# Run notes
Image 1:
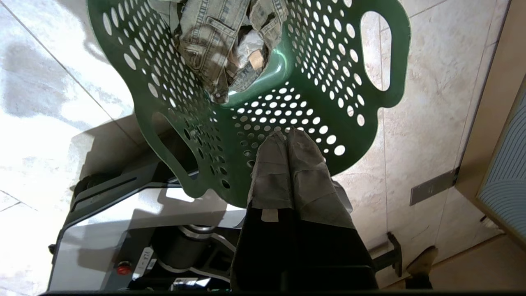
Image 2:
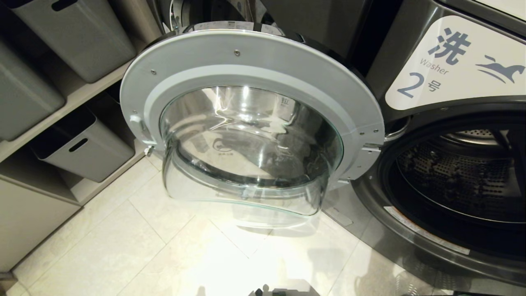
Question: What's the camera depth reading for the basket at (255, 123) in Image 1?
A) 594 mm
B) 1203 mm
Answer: A

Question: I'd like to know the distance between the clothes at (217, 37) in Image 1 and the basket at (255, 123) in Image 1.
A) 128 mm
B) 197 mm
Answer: B

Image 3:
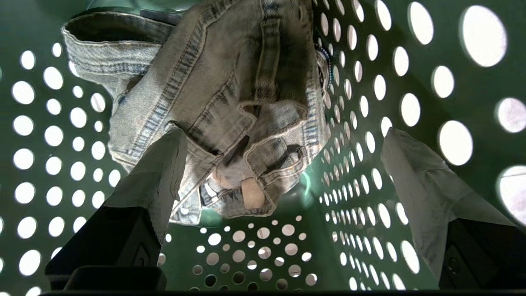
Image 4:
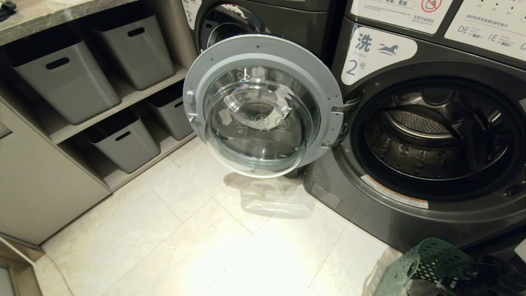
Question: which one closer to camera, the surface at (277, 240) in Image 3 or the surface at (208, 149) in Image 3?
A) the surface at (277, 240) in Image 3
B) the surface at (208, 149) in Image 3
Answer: B

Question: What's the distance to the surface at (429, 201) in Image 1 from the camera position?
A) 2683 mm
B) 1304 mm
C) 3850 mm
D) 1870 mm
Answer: B

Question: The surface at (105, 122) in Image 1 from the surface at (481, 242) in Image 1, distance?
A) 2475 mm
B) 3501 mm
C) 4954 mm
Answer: A

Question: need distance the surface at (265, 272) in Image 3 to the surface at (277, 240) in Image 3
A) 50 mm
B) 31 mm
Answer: A

